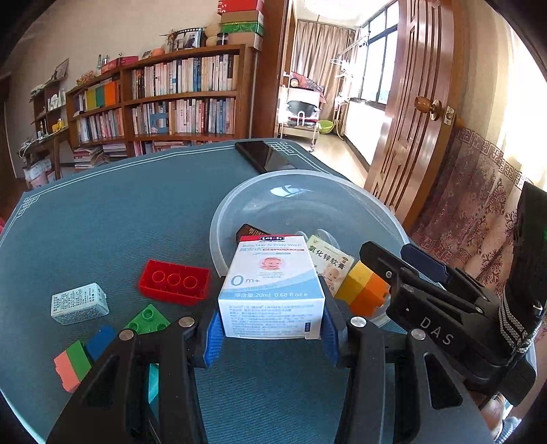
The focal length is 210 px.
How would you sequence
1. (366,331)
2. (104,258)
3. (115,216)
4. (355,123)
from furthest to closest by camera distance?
(355,123) > (115,216) > (104,258) > (366,331)

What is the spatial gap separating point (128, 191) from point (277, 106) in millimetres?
1084

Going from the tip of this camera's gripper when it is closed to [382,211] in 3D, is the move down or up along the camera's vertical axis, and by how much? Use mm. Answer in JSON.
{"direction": "up", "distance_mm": 56}

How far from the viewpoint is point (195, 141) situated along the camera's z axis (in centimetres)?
109.5

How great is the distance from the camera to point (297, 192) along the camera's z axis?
0.937 feet

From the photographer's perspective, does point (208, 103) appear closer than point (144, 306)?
No

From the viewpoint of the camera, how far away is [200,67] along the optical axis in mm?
836

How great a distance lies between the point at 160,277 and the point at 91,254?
0.123 meters

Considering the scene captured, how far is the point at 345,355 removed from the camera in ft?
0.205

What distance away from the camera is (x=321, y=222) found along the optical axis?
10.60 inches

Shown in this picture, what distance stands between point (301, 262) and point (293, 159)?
0.371 meters

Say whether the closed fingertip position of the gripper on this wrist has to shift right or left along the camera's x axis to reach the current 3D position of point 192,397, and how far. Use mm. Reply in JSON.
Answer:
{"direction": "left", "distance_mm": 22}

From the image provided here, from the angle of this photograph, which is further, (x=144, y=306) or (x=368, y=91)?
(x=368, y=91)

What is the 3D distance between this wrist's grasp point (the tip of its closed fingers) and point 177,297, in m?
0.088

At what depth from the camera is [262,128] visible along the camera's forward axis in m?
1.179

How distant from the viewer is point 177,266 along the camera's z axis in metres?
0.177

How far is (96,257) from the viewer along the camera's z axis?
18.8cm

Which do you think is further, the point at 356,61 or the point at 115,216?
the point at 356,61

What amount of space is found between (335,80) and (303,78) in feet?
2.349

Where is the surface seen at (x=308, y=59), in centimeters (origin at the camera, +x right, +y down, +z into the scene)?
(84.2, -369.5, 344.6)

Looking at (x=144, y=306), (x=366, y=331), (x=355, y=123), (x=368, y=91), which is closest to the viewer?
(x=366, y=331)

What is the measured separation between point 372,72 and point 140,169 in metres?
3.945

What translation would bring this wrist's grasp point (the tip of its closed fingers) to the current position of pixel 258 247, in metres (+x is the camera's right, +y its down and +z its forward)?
(-0.007, -0.023, 0.001)

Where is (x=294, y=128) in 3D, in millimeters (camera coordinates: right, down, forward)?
(364, -1500, 2908)

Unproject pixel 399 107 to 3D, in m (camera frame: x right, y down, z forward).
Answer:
(0.701, -0.657, 0.841)

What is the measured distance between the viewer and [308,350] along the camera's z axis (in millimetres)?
153

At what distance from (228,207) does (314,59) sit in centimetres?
495.8
